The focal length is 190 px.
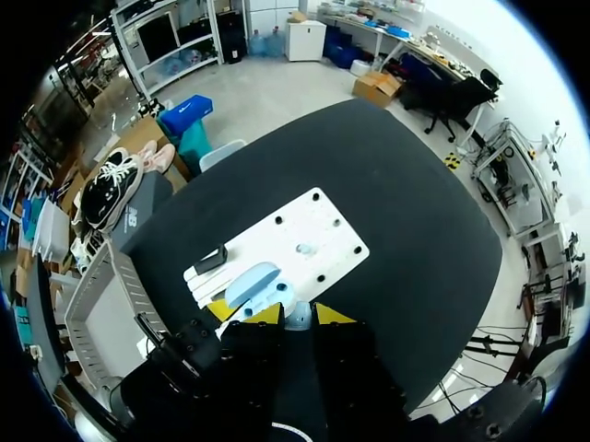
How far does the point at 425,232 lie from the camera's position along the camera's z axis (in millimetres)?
353

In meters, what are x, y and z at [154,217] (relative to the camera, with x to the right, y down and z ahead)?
(-0.316, -0.030, 0.339)

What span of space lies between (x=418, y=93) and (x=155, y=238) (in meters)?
2.387

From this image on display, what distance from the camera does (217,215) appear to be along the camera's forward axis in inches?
13.54

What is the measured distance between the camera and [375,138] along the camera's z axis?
425 millimetres

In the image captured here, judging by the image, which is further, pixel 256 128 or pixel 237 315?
pixel 256 128

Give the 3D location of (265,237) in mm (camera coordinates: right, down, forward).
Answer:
(-56, 10, 327)

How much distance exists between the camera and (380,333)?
0.952 feet

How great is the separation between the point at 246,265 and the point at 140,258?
250 millimetres

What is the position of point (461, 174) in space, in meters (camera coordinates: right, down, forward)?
(1.636, -0.574, 1.392)

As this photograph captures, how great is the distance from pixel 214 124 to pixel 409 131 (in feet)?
5.224

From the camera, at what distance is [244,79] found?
1.690 meters

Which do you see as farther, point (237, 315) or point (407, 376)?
point (407, 376)

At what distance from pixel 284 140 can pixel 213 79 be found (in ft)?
7.883

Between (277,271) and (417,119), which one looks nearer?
(277,271)

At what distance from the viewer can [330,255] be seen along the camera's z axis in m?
0.322

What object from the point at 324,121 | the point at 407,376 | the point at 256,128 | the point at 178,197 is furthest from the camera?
the point at 256,128

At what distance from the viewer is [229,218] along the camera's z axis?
0.343 m

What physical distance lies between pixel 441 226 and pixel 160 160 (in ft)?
3.174

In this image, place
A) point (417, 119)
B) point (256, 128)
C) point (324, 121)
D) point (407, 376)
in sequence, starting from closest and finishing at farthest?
1. point (407, 376)
2. point (324, 121)
3. point (256, 128)
4. point (417, 119)

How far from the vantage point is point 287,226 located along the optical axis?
0.334 meters

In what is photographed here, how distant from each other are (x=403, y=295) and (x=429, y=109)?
229.8cm

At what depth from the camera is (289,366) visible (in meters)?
0.269
